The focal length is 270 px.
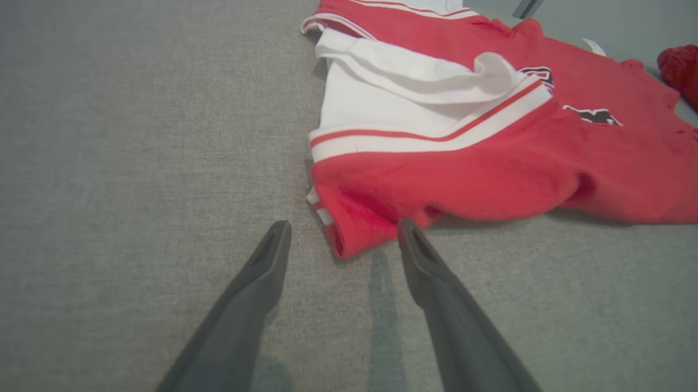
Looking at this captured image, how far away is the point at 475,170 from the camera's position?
0.425 feet

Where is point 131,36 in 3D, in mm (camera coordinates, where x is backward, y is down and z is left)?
(-150, -101, 128)

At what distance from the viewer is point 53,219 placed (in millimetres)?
97

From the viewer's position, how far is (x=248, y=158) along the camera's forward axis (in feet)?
0.417

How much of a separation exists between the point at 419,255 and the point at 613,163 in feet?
0.654

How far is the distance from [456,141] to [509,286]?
0.255 feet

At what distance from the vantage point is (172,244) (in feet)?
0.340

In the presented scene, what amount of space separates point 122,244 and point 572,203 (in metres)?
0.215

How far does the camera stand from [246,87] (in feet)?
0.484

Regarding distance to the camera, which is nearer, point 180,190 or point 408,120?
point 180,190

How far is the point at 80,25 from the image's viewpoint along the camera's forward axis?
0.487ft

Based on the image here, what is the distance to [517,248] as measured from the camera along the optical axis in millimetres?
141

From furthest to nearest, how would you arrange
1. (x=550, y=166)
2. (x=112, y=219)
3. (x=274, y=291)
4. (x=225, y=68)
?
(x=225, y=68) > (x=550, y=166) > (x=112, y=219) > (x=274, y=291)

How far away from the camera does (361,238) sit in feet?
0.363

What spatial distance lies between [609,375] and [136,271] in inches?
8.75

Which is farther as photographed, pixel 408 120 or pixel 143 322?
pixel 408 120

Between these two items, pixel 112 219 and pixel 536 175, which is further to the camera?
pixel 536 175

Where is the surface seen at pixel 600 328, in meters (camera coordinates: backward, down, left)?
(-0.136, 0.064, -0.134)

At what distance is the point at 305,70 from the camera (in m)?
0.166

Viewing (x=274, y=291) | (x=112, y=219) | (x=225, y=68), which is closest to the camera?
(x=274, y=291)

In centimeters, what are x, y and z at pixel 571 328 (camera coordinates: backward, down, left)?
(-13.1, 6.1, -11.3)

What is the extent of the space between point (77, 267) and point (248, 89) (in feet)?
0.368

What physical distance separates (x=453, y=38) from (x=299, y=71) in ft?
0.466
